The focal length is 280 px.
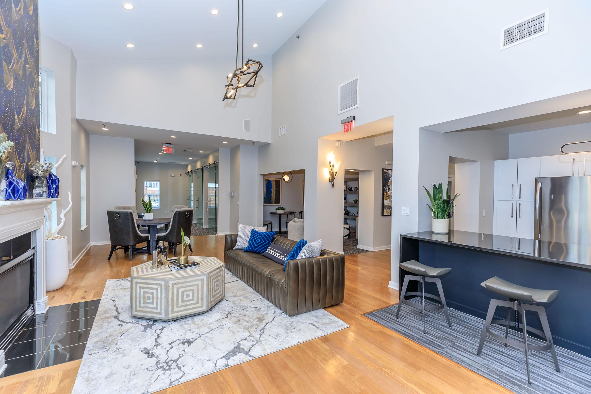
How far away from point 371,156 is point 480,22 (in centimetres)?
373

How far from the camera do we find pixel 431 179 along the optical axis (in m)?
4.05

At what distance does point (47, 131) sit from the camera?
4.60 meters

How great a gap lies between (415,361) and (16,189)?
3.81m

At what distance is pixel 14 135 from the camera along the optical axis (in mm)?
2773

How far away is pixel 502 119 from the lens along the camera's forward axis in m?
3.44

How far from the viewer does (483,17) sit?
312 centimetres

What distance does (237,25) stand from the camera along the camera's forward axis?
14.7 ft

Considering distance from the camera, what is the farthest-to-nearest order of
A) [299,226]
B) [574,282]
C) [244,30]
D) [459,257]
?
[299,226]
[244,30]
[459,257]
[574,282]

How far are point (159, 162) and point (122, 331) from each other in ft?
41.0

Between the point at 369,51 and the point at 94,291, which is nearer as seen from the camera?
the point at 94,291

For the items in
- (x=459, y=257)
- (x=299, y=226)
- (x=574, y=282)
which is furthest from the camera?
(x=299, y=226)

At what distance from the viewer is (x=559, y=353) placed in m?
2.51

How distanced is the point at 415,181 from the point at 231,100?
505cm

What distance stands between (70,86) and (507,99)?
6727 mm

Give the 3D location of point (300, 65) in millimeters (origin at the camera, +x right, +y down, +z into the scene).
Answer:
(116, -3035, 6406)

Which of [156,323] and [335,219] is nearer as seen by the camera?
[156,323]

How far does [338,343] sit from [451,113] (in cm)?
300

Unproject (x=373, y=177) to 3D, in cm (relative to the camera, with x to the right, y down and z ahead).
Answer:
(192, -47, 679)

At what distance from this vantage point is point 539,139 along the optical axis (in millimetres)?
5203

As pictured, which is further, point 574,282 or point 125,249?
point 125,249

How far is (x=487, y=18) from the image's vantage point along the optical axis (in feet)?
10.1

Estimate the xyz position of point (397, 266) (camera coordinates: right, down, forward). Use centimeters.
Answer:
(151, 103, 411)
